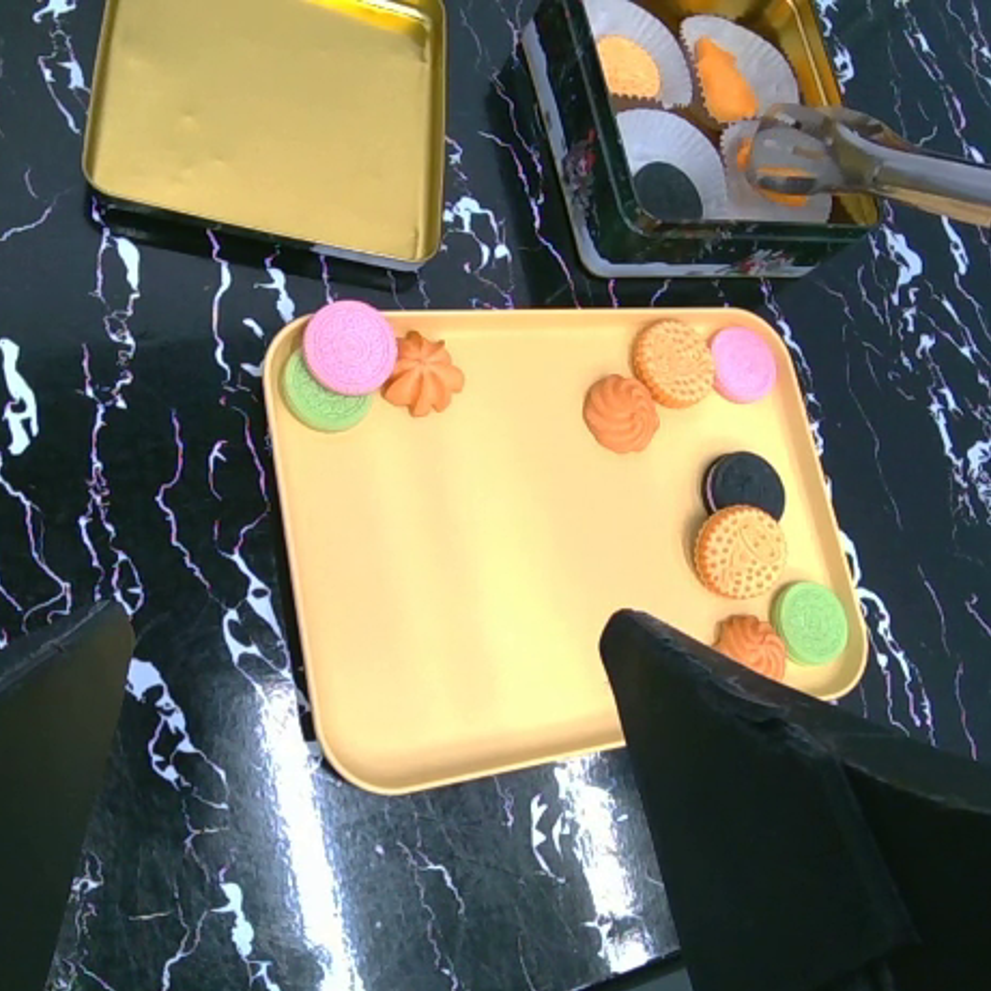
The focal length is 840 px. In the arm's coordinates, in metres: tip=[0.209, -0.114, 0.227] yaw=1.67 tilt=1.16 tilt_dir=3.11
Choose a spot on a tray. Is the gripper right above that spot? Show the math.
Tray: pixel (469, 542)
Going straight down, the gripper lands at: (218, 704)
Gap right in the picture ≈ 0.114 m
Gap up in the picture ≈ 0.079 m
Picture right, in the arm's axes = (cos(yaw), sin(yaw)) = (cos(1.67), sin(1.67)) = (-0.099, 0.995)
Picture up, in the arm's axes = (-sin(yaw), cos(yaw)) = (-0.995, -0.099)
Move = gap right * picture right + gap up * picture up = 0.114 * (-0.099, 0.995) + 0.079 * (-0.995, -0.099) = (-0.090, 0.106) m
Target = tip + move = (0.209, -0.114) + (-0.090, 0.106) = (0.119, -0.008) m
Length of the move = sqrt((-0.090)^2 + 0.106^2) = 0.139 m
Lined up (within 0.02 m)? 0.139 >= 0.02, so no
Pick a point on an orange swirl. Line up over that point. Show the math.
Orange swirl: pixel (622, 418)
Going straight down, the gripper lands at: (218, 704)
Gap right in the picture ≈ 0.194 m
Gap up in the picture ≈ 0.150 m
Picture right, in the arm's axes = (cos(yaw), sin(yaw)) = (cos(1.67), sin(1.67)) = (-0.099, 0.995)
Picture up, in the arm's axes = (-sin(yaw), cos(yaw)) = (-0.995, -0.099)
Move = gap right * picture right + gap up * picture up = 0.194 * (-0.099, 0.995) + 0.150 * (-0.995, -0.099) = (-0.168, 0.178) m
Target = tip + move = (0.209, -0.114) + (-0.168, 0.178) = (0.041, 0.064) m
Length of the move = sqrt((-0.168)^2 + 0.178^2) = 0.245 m
Lined up to begin with (within 0.02 m)? 0.245 >= 0.02, so no
